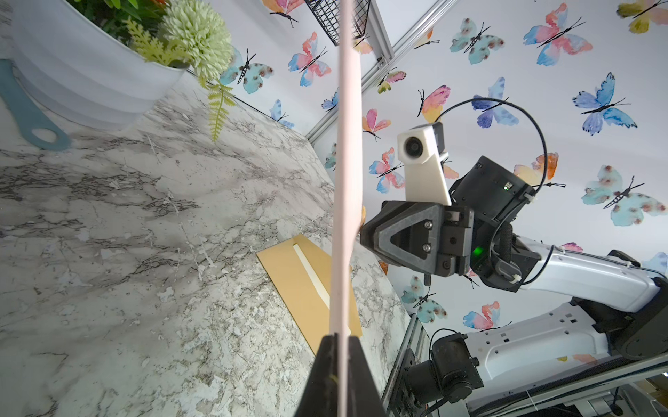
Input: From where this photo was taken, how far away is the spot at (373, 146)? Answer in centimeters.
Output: 85.9 centimeters from the camera.
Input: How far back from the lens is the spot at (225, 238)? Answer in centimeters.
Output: Estimated at 33.3 centimeters.
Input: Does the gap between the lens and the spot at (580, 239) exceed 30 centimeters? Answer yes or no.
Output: Yes
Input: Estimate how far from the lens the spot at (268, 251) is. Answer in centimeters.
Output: Roughly 38.8 centimeters from the viewpoint.
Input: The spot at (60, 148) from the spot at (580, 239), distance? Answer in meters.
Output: Roughly 0.983 meters in a straight line.
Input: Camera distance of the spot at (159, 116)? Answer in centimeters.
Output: Roughly 35.7 centimeters.
